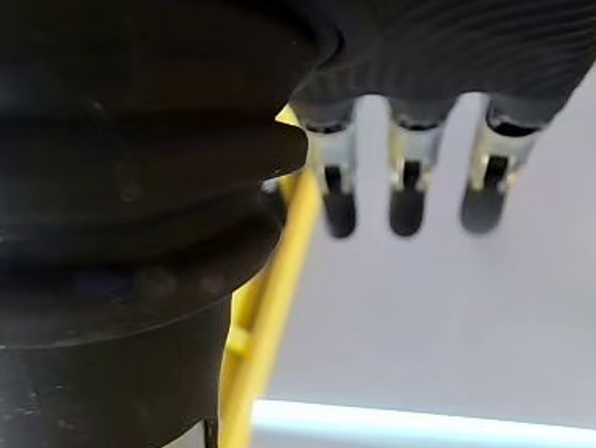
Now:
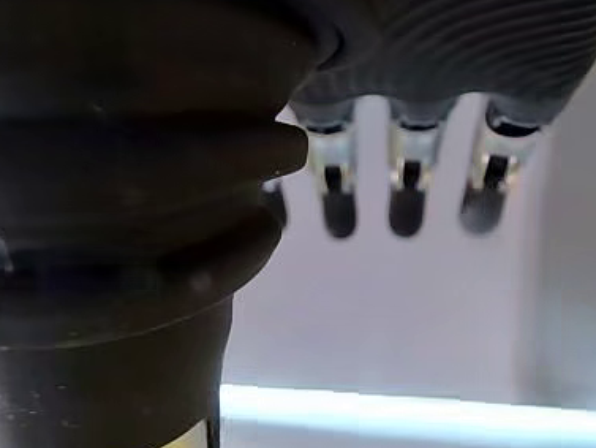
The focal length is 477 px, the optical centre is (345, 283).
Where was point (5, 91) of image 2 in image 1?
on the gripper
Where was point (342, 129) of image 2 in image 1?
on the gripper
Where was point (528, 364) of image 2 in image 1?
out of view
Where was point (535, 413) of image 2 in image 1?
out of view
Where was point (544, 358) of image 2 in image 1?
out of view
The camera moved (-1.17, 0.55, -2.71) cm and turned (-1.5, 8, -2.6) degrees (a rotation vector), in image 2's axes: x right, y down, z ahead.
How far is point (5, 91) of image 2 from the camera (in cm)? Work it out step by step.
Same point in image 1: it moves with the camera, so can't triangulate
Depth by eye ≈ 4.4 cm
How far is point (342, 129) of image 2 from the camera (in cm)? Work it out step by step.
Same point in image 1: it moves with the camera, so can't triangulate
Depth by eye ≈ 12.3 cm
